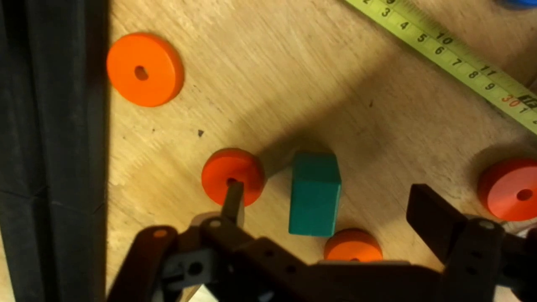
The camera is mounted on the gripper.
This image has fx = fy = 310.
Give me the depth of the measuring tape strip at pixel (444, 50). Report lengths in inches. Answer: about 5.3 inches
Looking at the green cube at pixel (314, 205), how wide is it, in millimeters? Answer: about 24 millimeters
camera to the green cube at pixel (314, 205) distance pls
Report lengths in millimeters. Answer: about 150 millimeters
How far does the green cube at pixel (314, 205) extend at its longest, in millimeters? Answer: about 45 millimeters
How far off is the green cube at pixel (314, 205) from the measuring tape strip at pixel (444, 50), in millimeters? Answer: about 91 millimeters
